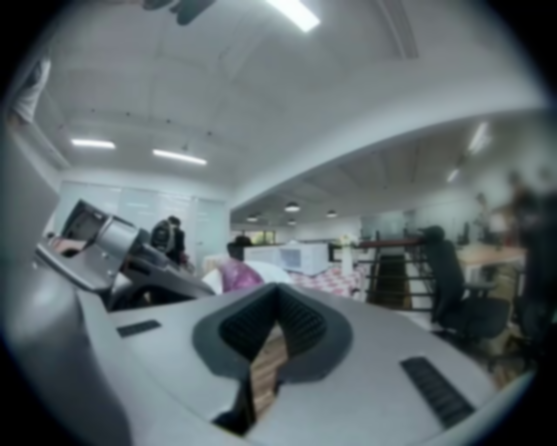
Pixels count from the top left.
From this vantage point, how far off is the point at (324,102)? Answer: 5.8 feet
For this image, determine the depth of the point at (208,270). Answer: 6.8 feet
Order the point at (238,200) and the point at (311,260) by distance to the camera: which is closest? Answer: the point at (311,260)
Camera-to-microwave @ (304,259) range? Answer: 3.5 feet
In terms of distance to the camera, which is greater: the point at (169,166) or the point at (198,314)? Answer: the point at (169,166)
